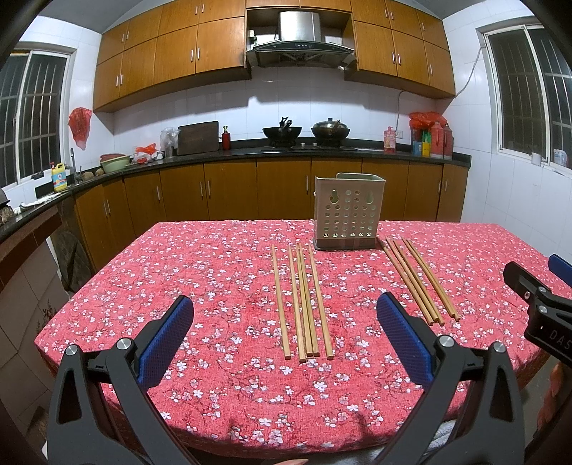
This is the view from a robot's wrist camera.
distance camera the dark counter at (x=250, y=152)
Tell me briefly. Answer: That's 1500 mm.
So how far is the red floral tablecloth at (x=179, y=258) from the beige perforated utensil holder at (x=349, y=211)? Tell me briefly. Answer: Straight line: 346 mm.
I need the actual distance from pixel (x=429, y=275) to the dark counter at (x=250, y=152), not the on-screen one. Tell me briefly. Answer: It's about 1432 mm.
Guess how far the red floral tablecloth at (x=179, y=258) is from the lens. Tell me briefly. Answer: Estimated at 406 mm.
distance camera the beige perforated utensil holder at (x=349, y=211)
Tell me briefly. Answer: Somewhere near 405 mm.
